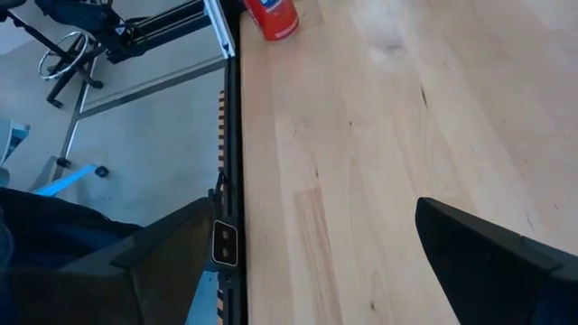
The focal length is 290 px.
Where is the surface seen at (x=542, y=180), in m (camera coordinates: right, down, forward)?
(0.228, 0.016, 0.263)

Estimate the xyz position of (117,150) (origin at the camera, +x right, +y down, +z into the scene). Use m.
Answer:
(-1.003, -0.068, 1.701)

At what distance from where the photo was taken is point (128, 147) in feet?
5.503

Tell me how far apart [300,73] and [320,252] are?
251 mm

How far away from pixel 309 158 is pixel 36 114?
8.848ft

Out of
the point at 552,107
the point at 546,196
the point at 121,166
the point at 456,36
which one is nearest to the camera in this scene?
the point at 546,196

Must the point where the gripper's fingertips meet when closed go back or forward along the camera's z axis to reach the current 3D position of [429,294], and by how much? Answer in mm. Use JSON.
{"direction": "forward", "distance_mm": 147}

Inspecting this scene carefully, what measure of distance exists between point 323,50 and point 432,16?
0.486ft

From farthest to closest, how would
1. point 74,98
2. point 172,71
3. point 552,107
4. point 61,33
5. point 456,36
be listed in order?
1. point 61,33
2. point 74,98
3. point 172,71
4. point 456,36
5. point 552,107

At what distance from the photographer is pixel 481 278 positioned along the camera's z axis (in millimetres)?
76

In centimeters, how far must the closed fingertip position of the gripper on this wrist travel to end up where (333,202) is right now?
21.8

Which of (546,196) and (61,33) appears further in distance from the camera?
(61,33)

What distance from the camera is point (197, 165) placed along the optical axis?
1.435 m

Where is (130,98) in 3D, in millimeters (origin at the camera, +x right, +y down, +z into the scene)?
(-1031, -408, 1887)

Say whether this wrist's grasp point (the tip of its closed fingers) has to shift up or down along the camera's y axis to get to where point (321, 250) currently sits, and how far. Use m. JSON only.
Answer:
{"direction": "down", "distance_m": 0.073}

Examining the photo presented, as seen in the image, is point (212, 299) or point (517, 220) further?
point (212, 299)

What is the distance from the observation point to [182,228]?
0.082m

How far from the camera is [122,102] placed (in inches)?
74.94

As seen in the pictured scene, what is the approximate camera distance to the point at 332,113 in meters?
0.373

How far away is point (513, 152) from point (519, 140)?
14 millimetres

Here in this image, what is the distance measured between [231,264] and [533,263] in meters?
0.279

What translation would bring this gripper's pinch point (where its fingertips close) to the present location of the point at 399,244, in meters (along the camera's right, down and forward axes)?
(0.094, 0.060, 0.173)

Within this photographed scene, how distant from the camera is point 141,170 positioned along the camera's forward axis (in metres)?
1.559

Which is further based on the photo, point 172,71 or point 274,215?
point 172,71

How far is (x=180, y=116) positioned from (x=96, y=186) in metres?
0.609

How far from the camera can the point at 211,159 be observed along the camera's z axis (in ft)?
4.661

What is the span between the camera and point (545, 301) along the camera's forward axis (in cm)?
5.9
